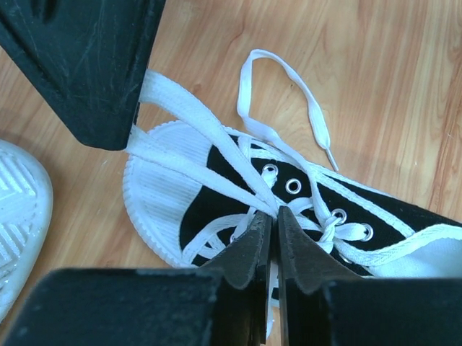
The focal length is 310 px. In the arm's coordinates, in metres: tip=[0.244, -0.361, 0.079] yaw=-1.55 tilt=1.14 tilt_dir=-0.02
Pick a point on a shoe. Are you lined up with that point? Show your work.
Shoe: pixel (184, 205)
Where the gripper would land if lowered straight down: (266, 225)
Gap right in the picture ~ -0.048 m
Gap up in the picture ~ 0.006 m
Picture right, in the arm's axes = (cos(yaw), sin(yaw)) = (cos(-1.55), sin(-1.55)) = (0.021, -1.000)
Picture up, in the arm's axes = (-sin(yaw), cos(yaw)) = (1.000, 0.021)
Move = gap right * picture right + gap up * picture up = -0.048 * (0.021, -1.000) + 0.006 * (1.000, 0.021) = (0.005, 0.048) m
Target = tip + move = (0.244, -0.361) + (0.005, 0.048) = (0.249, -0.313) m
Distance to move = sqrt(0.005**2 + 0.048**2) = 0.048 m
Lined up (within 0.02 m)? 0.048 >= 0.02, so no
